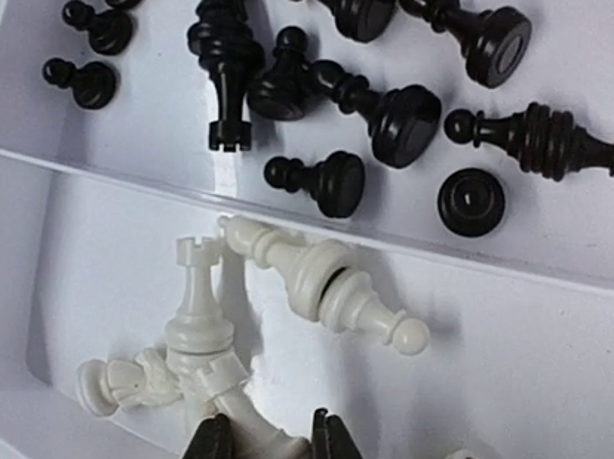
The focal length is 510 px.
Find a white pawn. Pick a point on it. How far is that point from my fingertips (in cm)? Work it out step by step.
Where the fingertips would meet: pixel (271, 437), depth: about 9.3 cm
White pawn: pixel (332, 293), depth: about 10.9 cm
Ahead = object depth - fingertip depth = 10.9 - 9.3 = 1.6 cm
Right of the fingertips: about 1.4 cm
Down from the fingertips: about -2.7 cm
Distance = sqrt(ahead^2 + right^2 + down^2) = sqrt(1.6^2 + 1.4^2 + (-2.7)^2) = 3.4 cm
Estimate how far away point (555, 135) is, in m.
0.094
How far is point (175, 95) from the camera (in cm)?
14.5
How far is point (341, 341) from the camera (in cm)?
12.0
